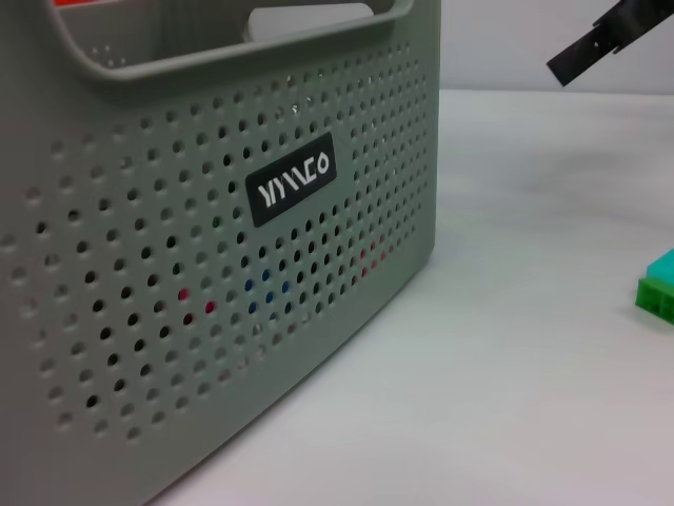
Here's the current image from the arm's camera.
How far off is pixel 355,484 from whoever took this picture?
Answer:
approx. 24.7 cm
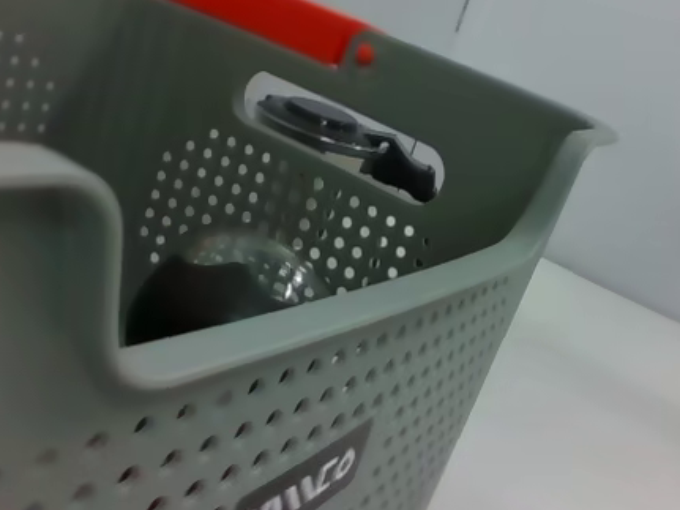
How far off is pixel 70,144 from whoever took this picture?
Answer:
approx. 46.1 cm
